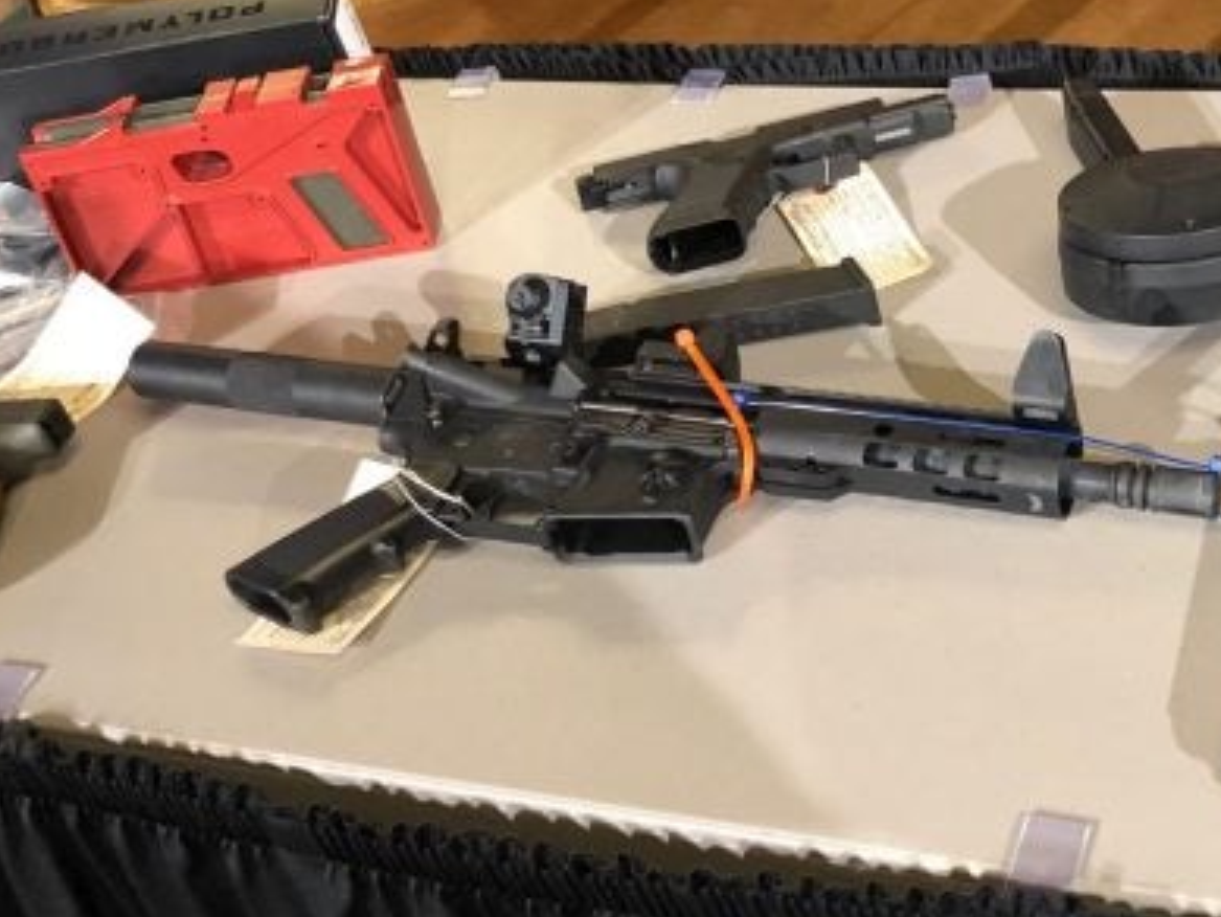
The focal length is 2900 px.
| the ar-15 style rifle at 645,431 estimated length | 0.51 metres |
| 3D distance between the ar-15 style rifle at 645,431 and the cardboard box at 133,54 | 0.40 metres |
